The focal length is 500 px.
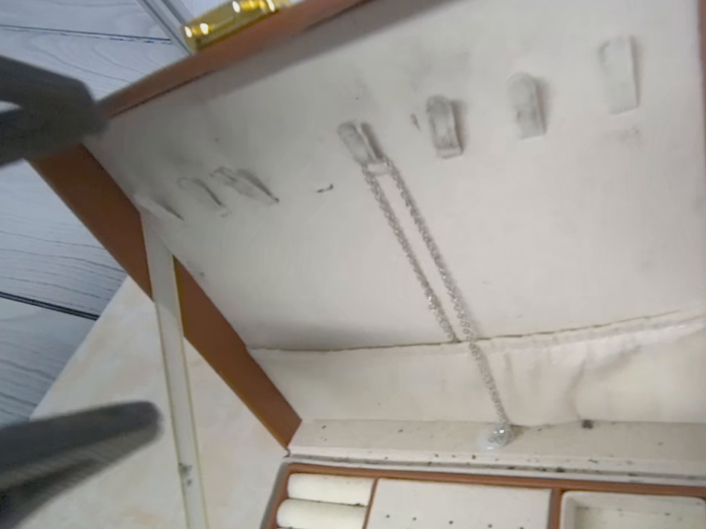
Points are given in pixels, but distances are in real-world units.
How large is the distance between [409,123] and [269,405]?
0.546ft

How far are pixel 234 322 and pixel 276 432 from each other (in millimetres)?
58

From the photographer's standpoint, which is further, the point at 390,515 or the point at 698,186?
the point at 390,515

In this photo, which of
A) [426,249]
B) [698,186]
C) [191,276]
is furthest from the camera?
[191,276]

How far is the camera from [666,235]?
4.89 inches

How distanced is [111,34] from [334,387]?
63.0cm

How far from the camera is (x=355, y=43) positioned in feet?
0.46

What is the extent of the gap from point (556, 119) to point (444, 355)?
100 mm

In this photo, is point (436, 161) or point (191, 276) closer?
point (436, 161)

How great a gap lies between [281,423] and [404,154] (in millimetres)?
164

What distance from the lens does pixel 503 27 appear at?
0.393 feet

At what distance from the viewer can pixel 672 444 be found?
15.3 centimetres

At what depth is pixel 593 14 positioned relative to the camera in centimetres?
10.8

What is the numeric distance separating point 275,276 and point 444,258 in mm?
79

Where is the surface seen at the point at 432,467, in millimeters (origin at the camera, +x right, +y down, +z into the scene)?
(35, 83, 210)

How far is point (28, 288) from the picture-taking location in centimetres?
66.4

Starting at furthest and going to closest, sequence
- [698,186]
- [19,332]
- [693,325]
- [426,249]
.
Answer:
[19,332]
[426,249]
[693,325]
[698,186]

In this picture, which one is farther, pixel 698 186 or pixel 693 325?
pixel 693 325

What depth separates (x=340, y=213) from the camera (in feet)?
0.59

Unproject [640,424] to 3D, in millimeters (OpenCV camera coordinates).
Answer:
(107, 55, 164)

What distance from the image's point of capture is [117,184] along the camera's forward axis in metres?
0.23

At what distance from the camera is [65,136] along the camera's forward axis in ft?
0.59

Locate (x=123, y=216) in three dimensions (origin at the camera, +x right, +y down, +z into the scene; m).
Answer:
(-0.085, -0.015, 0.228)
